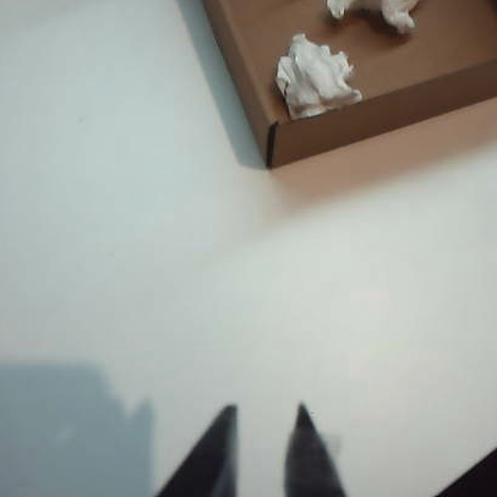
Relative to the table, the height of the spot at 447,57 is 0.000 metres.
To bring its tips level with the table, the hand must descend 0.221 metres.
